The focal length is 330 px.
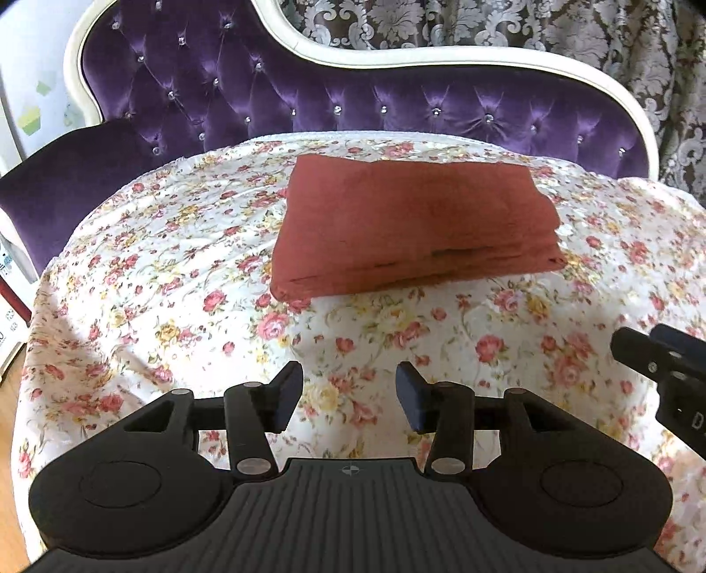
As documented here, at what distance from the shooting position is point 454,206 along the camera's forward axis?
0.321 m

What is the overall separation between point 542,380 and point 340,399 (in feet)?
0.534

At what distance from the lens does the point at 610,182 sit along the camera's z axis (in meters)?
0.438

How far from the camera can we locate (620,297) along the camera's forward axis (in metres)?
0.257

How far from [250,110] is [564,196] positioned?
2.023 ft

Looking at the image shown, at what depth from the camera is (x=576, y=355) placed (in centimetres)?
22.7

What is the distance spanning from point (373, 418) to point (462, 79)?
1.875 feet

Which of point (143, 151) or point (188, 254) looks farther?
point (143, 151)

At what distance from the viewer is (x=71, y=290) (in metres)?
0.356

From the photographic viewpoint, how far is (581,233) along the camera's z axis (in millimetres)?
330

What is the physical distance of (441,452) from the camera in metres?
0.066

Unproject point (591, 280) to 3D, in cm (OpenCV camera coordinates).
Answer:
(25.4, -1.4, 27.8)

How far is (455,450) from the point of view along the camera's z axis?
6.6 cm

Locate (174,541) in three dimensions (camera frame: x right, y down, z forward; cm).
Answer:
(-2.9, 4.1, 3.6)

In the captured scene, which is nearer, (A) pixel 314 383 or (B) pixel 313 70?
(A) pixel 314 383

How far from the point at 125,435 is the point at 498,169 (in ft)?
1.419

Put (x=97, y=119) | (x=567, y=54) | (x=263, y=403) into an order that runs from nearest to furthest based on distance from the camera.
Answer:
(x=263, y=403) < (x=567, y=54) < (x=97, y=119)

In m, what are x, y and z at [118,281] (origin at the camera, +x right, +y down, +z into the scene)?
(-0.297, -0.015, 0.341)

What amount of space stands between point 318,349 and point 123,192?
52.9 cm

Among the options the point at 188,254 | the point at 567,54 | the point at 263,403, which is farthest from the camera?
the point at 567,54

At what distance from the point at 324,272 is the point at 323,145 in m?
0.374

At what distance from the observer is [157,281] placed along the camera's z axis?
327 mm

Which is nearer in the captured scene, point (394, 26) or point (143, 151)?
point (394, 26)
